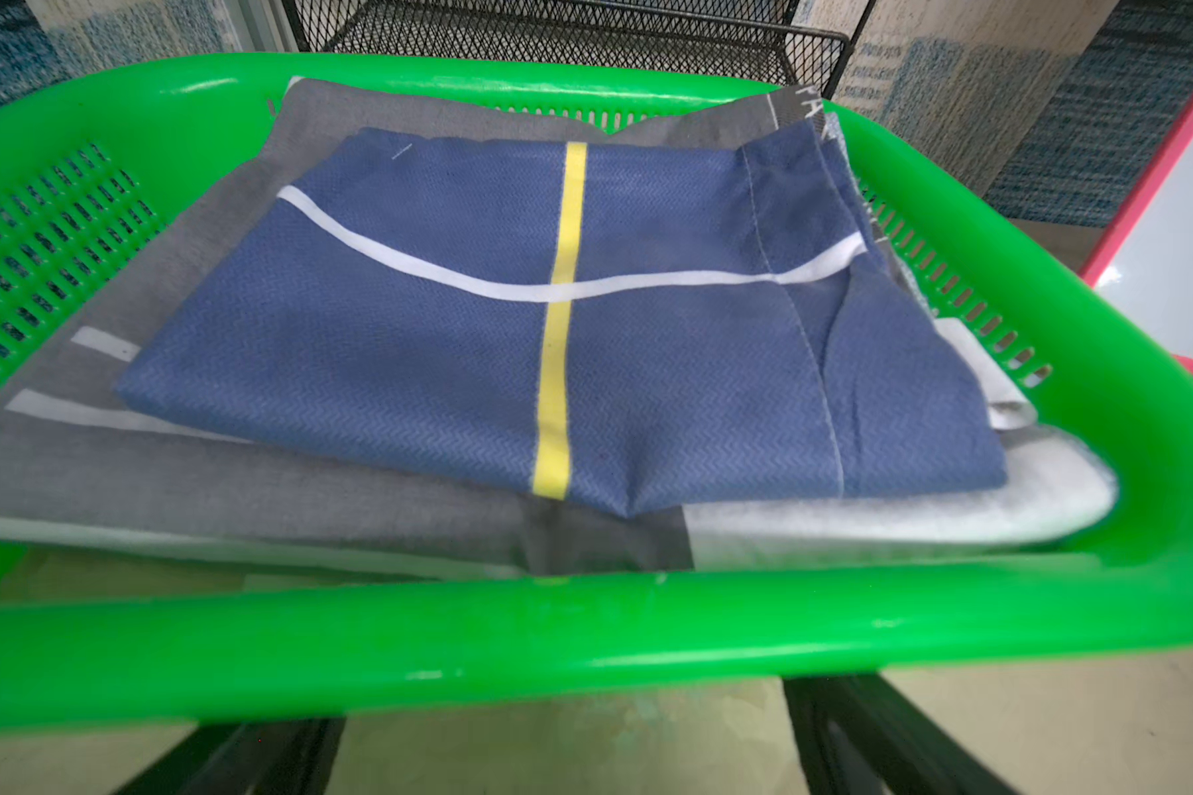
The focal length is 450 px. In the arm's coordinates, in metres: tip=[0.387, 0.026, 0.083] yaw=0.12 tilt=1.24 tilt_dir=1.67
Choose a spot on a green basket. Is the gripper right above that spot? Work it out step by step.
Green basket: pixel (115, 144)
Going straight down, the gripper lands at: (566, 708)
Error right in the image ≈ -0.183 m
Error up in the image ≈ 0.154 m
Image right, in the arm's axes = (cos(yaw), sin(yaw)) = (cos(0.12), sin(0.12)) = (0.993, 0.120)
Image up, in the arm's axes = (-sin(yaw), cos(yaw)) = (-0.120, 0.993)
Move = error right · image right + error up · image up = -0.183 · (0.993, 0.120) + 0.154 · (-0.120, 0.993) = (-0.200, 0.131) m
Goal = tip + move = (0.387, 0.026) + (-0.200, 0.131) = (0.187, 0.157) m
Length of the move = √((-0.200)² + 0.131²) = 0.239 m
Lined up (within 0.02 m)? 0.239 ≥ 0.02, so no
